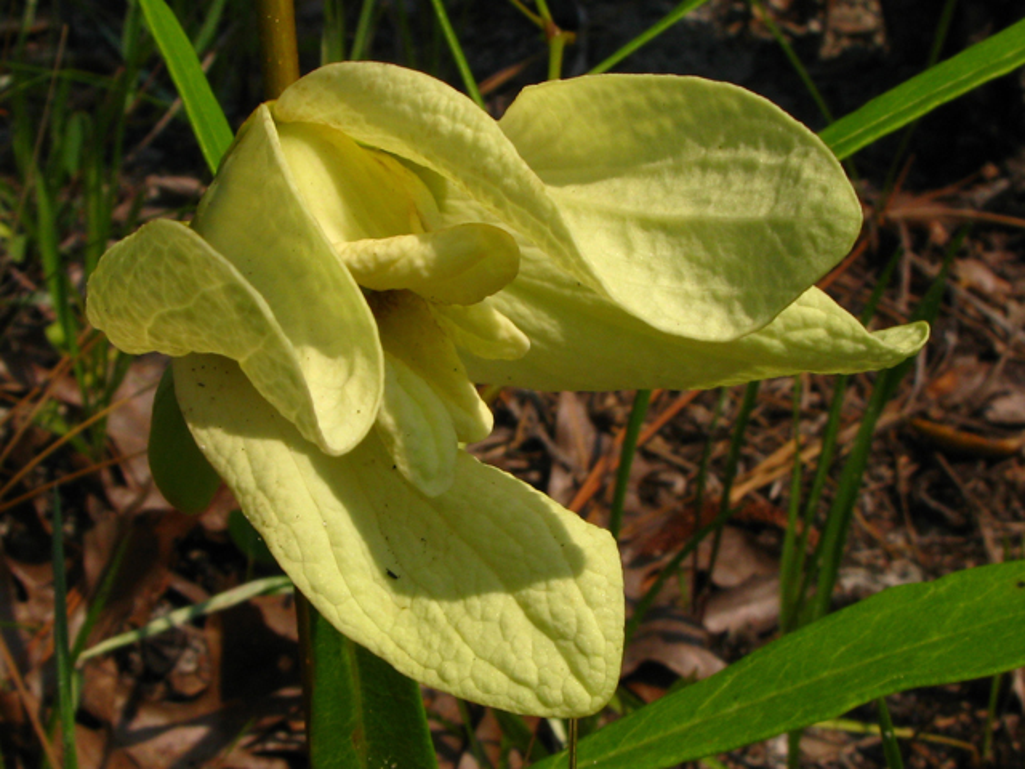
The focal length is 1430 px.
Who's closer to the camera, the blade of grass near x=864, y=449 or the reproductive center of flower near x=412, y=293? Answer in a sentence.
Comparing the blade of grass near x=864, y=449 and the reproductive center of flower near x=412, y=293, the smaller distance from the camera belongs to the reproductive center of flower.
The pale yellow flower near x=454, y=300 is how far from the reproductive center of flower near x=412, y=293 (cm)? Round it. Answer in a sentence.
Taking depth into account, the reproductive center of flower near x=412, y=293 and the pale yellow flower near x=454, y=300 are 1cm apart.
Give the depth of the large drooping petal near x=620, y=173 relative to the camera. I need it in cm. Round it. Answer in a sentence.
Seen from the camera, the large drooping petal near x=620, y=173 lies at a depth of 15cm.
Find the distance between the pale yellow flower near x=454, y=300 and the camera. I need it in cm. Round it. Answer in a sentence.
The estimated depth of the pale yellow flower near x=454, y=300 from the camera is 15cm.
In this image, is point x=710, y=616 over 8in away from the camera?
Yes
